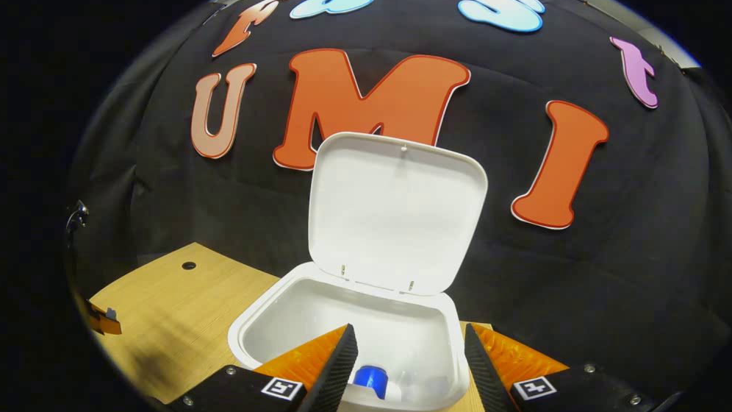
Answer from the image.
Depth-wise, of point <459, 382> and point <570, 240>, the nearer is point <459, 382>.
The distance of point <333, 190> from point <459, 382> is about 23.9 cm.
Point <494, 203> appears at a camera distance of 38.2 cm.
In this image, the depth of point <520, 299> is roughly 43.8 cm.
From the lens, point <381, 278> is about 27.4 cm away.
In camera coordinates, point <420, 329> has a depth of 27.2 cm.
